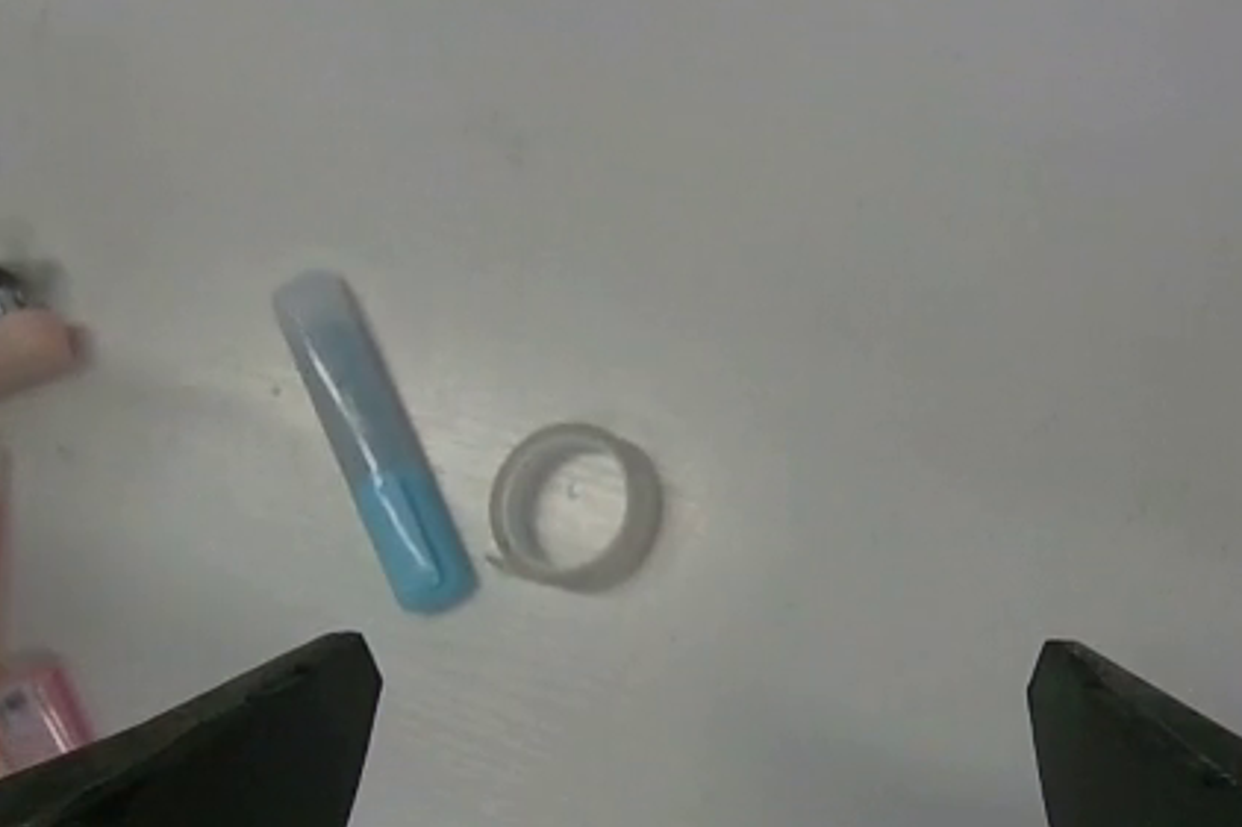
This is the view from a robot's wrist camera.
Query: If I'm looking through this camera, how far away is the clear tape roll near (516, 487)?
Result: about 14.7 in
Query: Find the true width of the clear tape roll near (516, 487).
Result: about 2.2 in
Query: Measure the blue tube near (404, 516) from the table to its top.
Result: about 0.6 in
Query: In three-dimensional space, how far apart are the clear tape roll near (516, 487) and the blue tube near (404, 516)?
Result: about 1.4 in
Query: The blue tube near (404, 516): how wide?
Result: about 1.0 in
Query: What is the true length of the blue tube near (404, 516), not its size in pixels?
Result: about 4.7 in
